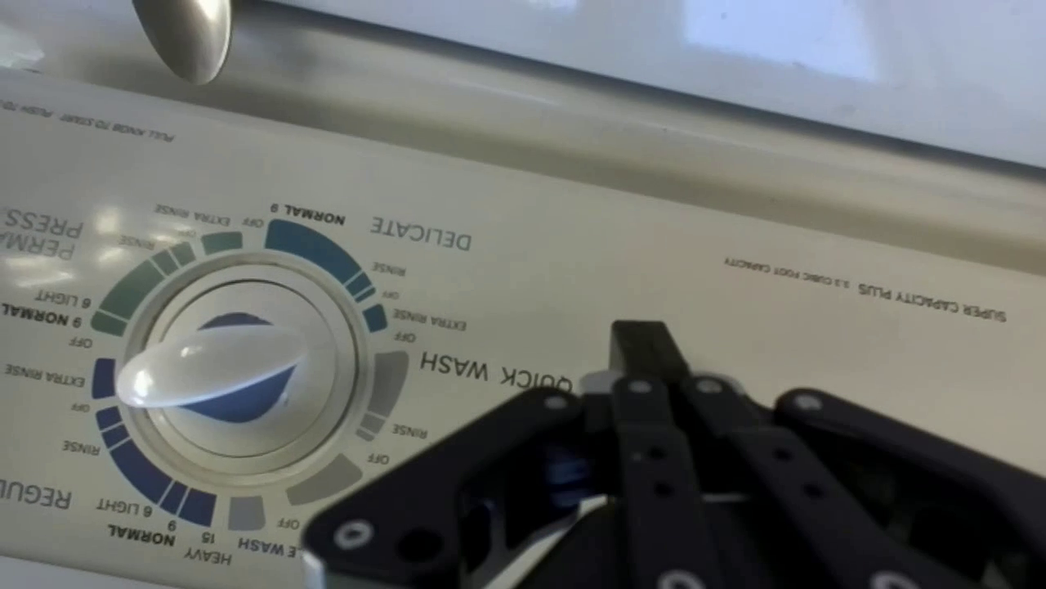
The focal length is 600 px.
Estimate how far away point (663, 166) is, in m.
0.224
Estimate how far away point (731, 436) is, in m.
0.104
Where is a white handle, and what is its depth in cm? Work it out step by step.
Pixel: (204, 369)
Endpoints: (116, 392), (301, 336)
Apparent span = √((301 - 116)² + (392 - 336)²) = 193 px
Actual span ≈ 4.7 cm
Depth = focal length · actual span / apparent span = 600 · 4.7 / 193 = 14.6 cm
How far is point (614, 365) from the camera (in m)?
0.158
